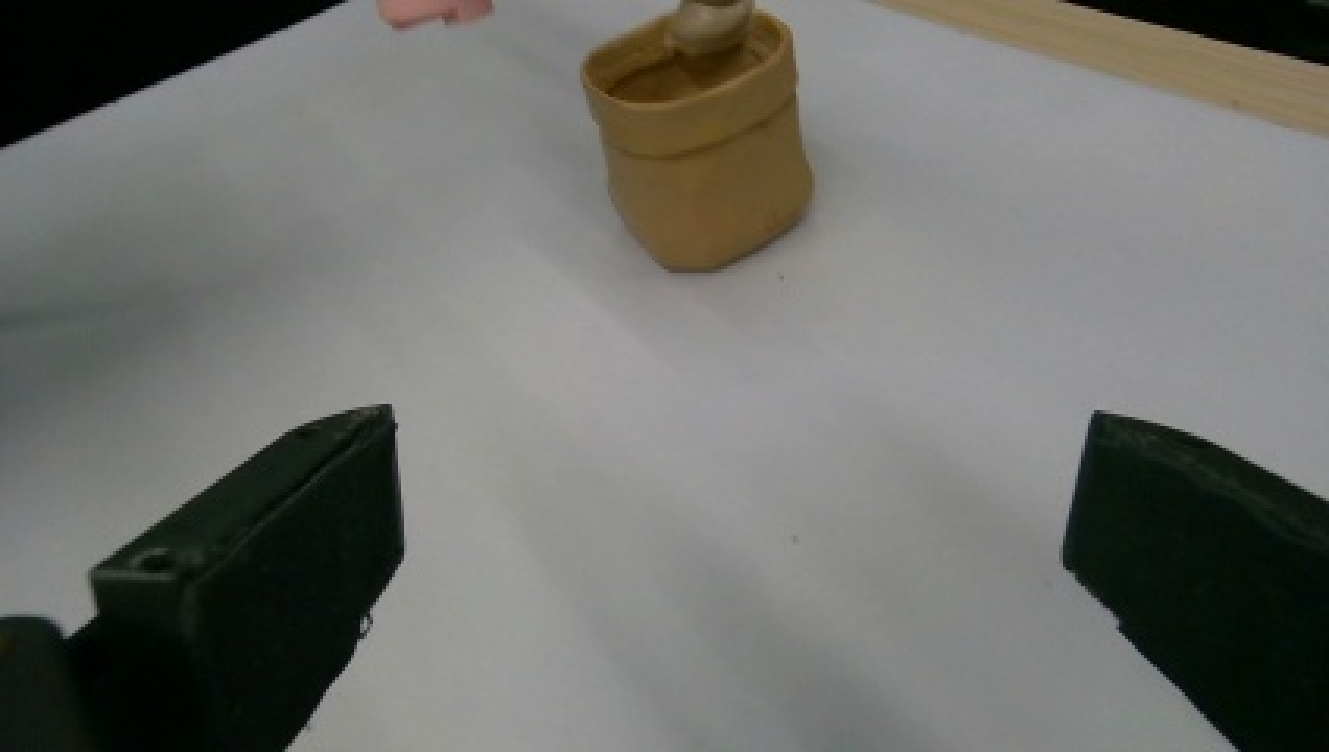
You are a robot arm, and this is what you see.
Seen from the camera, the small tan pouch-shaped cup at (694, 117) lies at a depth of 22.6 centimetres.
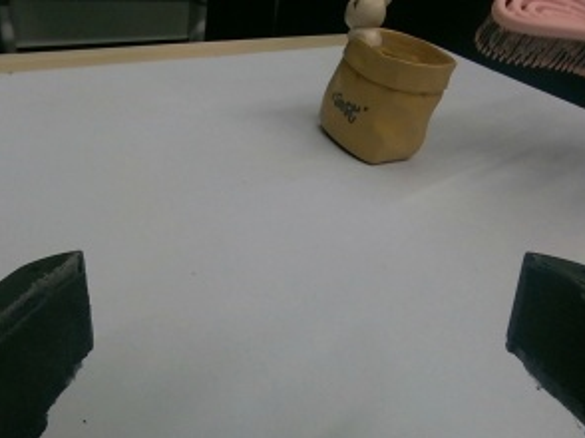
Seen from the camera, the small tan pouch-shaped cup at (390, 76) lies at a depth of 28.3 centimetres.
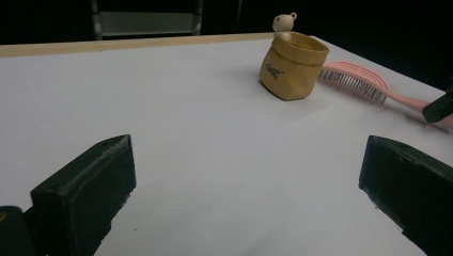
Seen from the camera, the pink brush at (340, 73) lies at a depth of 41.0 centimetres.
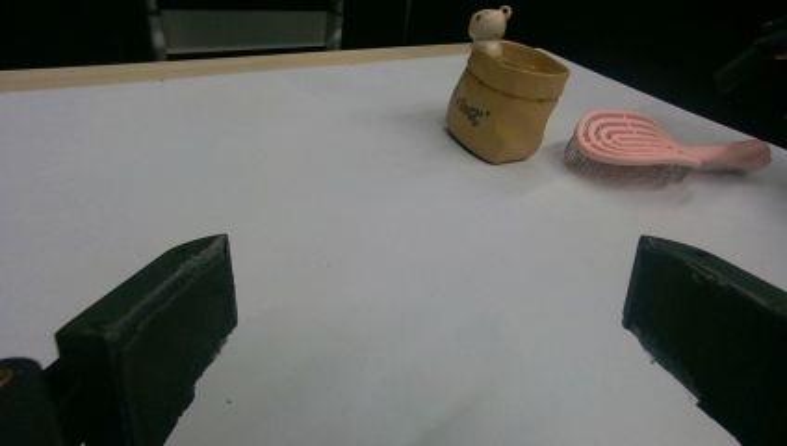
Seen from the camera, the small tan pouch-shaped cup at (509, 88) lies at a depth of 29.1 centimetres.
